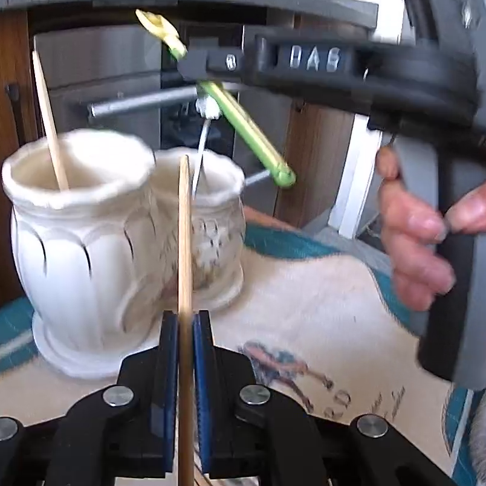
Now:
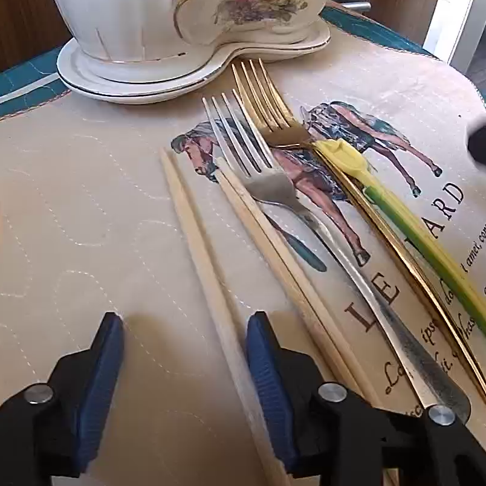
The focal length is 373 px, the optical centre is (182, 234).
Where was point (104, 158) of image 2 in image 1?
hidden
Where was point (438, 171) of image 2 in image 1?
[330, 384]
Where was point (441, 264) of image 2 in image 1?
hidden
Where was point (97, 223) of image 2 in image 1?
hidden
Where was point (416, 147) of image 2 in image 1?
[312, 368]
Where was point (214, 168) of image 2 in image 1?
hidden
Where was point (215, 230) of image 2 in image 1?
hidden
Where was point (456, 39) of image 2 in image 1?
[371, 165]
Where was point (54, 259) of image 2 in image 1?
out of view
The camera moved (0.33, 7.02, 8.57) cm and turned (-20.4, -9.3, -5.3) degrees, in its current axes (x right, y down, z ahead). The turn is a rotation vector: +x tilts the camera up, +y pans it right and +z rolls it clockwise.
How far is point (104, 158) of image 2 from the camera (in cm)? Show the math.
Same point in image 1: hidden, so can't triangulate
Depth ≈ 17.6 cm
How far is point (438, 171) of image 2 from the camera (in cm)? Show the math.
Same point in image 1: (330, 384)
Lens distortion: too large to triangulate
Depth ≈ 17.1 cm
